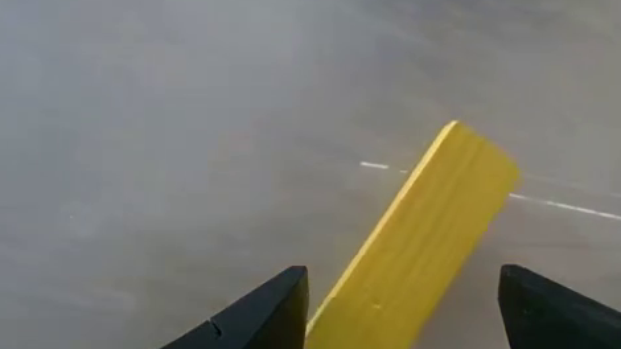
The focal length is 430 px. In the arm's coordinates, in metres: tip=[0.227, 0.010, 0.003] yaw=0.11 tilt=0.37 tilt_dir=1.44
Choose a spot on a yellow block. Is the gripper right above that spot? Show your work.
Yellow block: pixel (414, 250)
Going straight down, the gripper lands at: (415, 287)
Offset right in the image ≈ -0.002 m
Offset up in the image ≈ 0.010 m
Image right, in the arm's axes = (cos(yaw), sin(yaw)) = (cos(0.11), sin(0.11)) = (0.994, 0.110)
Image up, in the arm's axes = (-sin(yaw), cos(yaw)) = (-0.110, 0.994)
Move = offset right × image right + offset up × image up = -0.002 × (0.994, 0.110) + 0.010 × (-0.110, 0.994) = (-0.003, 0.010) m
New position = tip + move = (0.227, 0.010) + (-0.003, 0.010) = (0.224, 0.020) m
Length of the move = √((-0.003)² + 0.010²) = 0.010 m
Lined up (within 0.02 m)? 0.010 < 0.02, so yes
